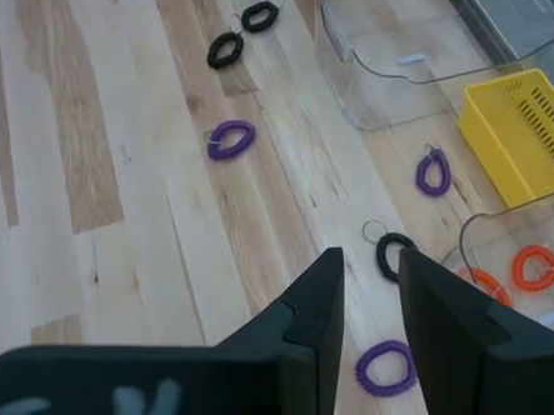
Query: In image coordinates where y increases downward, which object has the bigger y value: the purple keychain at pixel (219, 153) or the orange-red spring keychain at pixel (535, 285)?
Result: the orange-red spring keychain
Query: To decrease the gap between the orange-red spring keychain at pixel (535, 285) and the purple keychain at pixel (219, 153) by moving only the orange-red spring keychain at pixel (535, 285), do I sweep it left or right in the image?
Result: left
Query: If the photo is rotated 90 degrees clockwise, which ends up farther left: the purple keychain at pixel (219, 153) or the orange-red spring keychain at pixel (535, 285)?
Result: the orange-red spring keychain
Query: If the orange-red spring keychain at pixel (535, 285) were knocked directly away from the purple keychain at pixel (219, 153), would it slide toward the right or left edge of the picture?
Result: right
